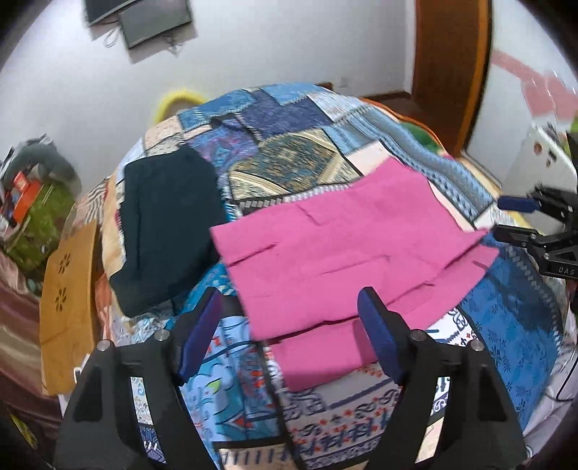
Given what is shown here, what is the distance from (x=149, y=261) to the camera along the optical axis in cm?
31.5

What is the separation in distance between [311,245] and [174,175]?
343 mm

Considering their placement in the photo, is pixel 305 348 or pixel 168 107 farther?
pixel 168 107

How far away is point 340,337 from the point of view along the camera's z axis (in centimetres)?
14.6

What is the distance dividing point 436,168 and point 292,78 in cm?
143.2

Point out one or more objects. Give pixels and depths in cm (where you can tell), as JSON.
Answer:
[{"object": "patchwork bedspread", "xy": [289, 152], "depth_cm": 41.5}, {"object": "dark folded garment", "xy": [166, 227], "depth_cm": 33.8}, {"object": "wooden door", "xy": [451, 65]}, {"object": "orange-brown panel", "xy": [67, 300]}]

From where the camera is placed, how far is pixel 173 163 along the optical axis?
0.412 meters

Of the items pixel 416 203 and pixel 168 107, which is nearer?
pixel 416 203

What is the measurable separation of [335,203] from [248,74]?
4.647 feet

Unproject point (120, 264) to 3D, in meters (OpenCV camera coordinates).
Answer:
(-0.363, 0.068, 0.371)

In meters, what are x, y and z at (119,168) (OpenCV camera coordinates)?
(-0.550, -0.208, 0.539)

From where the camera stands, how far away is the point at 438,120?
60.73 inches

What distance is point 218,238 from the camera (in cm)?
22.2

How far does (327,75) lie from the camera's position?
55.93 inches

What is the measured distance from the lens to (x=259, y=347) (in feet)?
0.532

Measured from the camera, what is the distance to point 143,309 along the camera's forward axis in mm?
289

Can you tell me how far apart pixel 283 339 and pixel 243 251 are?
0.300ft
